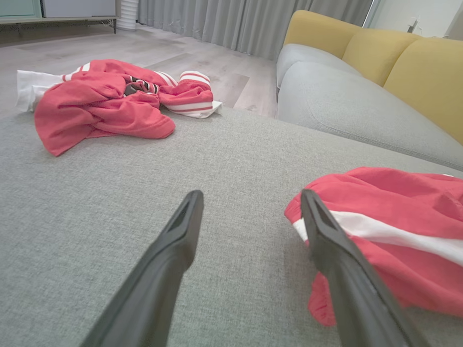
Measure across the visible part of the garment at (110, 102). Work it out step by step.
Actual size: about 21.8 cm
Edge pixels: (35, 113), (210, 89)
Apparent size = sqrt((210 - 35)^2 + (113 - 89)^2) = 177 px
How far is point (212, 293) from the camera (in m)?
0.160
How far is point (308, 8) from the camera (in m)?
3.146
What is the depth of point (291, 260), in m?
0.190
